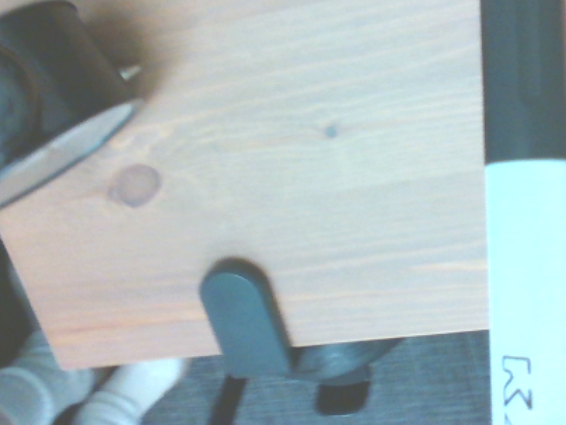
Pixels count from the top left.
How much farther point (98,400) is than point (7,21) from the camera: 105.4cm.
How much farther point (14,340) is than point (234,14) from the camera: 98.9cm.
How much farther point (430,372) is than point (44,73) from the camera: 93.7cm.
The range from the camera to point (236,354) is 46.8cm.
The 3D distance between point (234,14) and point (430,372) comes to 98.6cm.
